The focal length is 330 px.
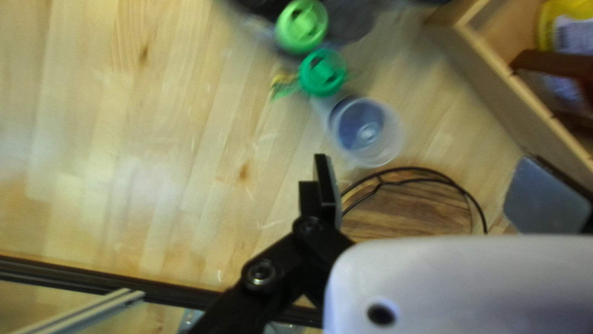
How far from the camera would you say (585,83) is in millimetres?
309

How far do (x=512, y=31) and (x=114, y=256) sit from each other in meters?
0.561

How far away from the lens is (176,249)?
435 millimetres

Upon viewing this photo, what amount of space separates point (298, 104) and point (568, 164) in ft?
1.042

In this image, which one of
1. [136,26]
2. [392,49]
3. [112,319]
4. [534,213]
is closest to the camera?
[534,213]

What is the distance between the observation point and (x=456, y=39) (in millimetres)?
334

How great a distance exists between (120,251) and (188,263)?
0.288 ft

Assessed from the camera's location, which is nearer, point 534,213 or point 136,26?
point 534,213

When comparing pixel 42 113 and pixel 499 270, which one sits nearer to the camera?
pixel 499 270

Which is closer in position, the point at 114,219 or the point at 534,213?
the point at 534,213

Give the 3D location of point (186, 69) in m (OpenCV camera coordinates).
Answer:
(-0.113, -0.100, 0.352)

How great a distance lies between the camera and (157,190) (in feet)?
1.310

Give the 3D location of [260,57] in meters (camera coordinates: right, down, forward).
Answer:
(-0.033, -0.116, 0.358)

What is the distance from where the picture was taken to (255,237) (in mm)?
447

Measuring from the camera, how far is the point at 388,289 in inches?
2.72

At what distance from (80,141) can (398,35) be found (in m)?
0.378

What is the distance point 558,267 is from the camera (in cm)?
7.2

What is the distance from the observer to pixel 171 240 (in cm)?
42.9

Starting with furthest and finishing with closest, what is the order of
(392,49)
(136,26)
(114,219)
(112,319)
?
(112,319) → (114,219) → (392,49) → (136,26)

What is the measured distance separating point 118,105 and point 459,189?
0.432 metres

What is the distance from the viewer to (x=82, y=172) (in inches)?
14.84

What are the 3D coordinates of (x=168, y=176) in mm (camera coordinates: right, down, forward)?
(-149, 17, 394)

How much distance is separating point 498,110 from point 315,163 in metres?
0.369
